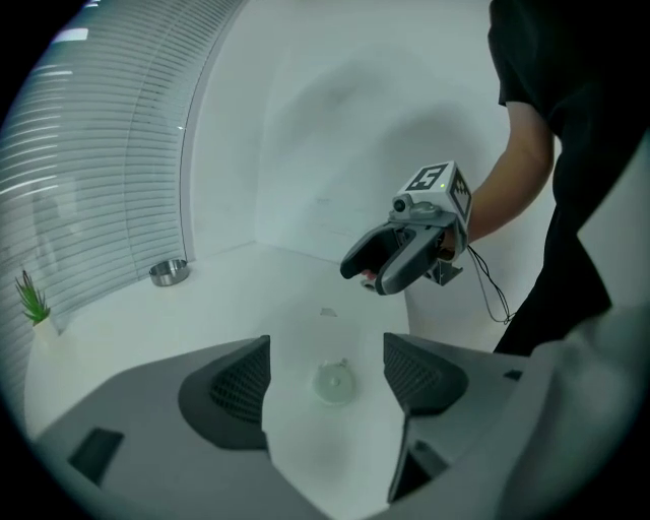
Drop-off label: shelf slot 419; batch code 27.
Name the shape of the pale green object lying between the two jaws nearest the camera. Round
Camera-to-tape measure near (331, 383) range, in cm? 16.4
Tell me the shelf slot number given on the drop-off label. The shelf slot number is 419.
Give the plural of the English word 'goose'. Geese
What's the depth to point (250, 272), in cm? 40.7
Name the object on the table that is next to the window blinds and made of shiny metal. A metal bowl
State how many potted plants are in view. One
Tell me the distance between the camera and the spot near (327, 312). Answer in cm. 29.8
